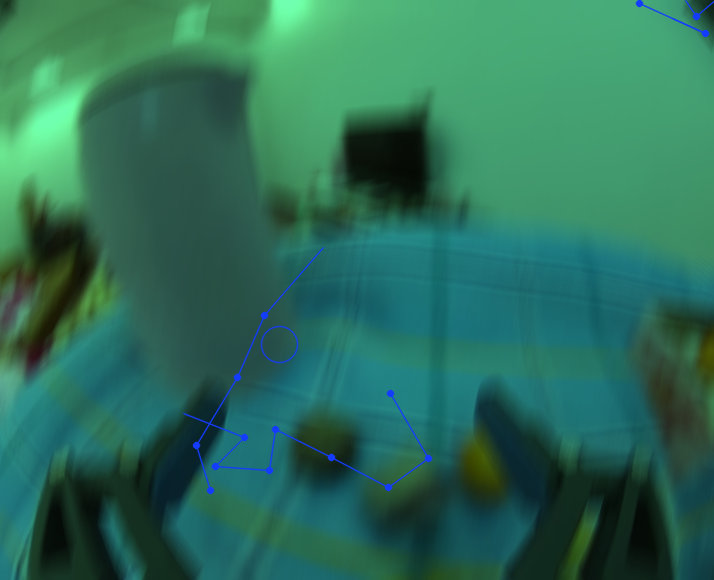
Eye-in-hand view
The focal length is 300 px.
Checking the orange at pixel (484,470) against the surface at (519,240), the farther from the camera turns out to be the surface at (519,240).
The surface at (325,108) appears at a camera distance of 2.242 m.
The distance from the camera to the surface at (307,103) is 2.433 m.
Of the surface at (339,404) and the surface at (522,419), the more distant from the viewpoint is the surface at (339,404).
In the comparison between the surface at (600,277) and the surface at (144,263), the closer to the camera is the surface at (144,263).
